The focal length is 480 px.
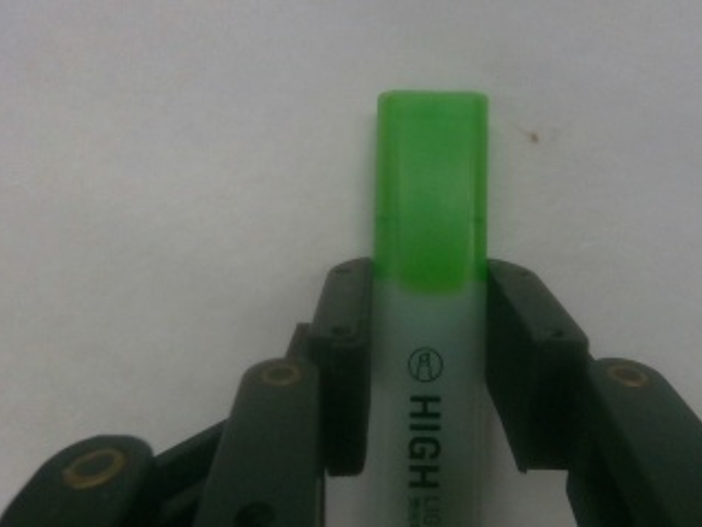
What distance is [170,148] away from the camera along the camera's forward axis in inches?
4.51

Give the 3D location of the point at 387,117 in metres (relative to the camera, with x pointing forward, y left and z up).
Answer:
(0.084, -0.007, 0.026)

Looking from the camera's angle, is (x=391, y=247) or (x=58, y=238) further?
(x=58, y=238)

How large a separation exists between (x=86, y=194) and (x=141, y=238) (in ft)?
0.054

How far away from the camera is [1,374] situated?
0.116m

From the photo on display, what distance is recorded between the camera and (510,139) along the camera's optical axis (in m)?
0.112

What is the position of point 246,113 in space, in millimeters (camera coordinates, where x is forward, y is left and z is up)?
(114, 24, 35)

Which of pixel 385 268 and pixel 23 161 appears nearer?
pixel 385 268

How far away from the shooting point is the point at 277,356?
0.114m

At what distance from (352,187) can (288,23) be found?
0.138ft

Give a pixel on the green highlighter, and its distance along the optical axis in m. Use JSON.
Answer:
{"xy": [433, 273], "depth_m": 0.079}

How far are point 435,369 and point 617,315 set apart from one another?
0.059 metres

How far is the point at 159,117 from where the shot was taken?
0.377 ft

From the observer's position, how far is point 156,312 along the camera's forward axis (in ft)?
0.375

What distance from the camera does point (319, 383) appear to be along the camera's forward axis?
2.53 inches

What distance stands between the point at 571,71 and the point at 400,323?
79 millimetres

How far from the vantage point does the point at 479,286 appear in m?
0.080
